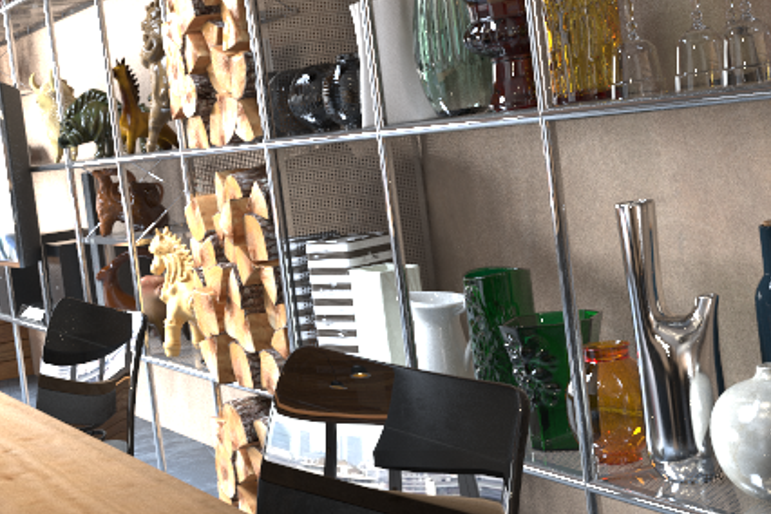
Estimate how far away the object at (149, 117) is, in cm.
474.3
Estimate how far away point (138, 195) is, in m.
4.968
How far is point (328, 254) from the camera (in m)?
3.577
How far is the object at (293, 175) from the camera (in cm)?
381.7
